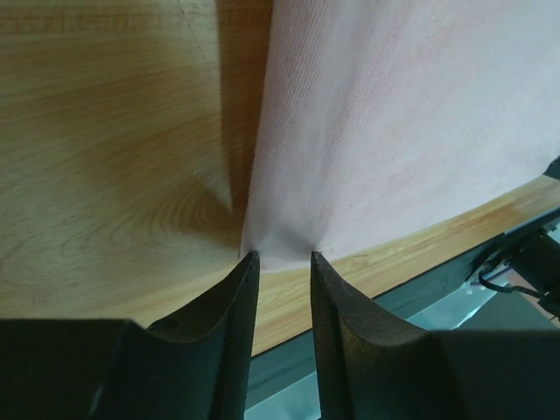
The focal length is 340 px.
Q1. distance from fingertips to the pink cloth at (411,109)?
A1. 82mm

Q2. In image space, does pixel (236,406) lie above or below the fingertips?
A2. below

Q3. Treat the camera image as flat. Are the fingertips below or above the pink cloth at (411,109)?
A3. below

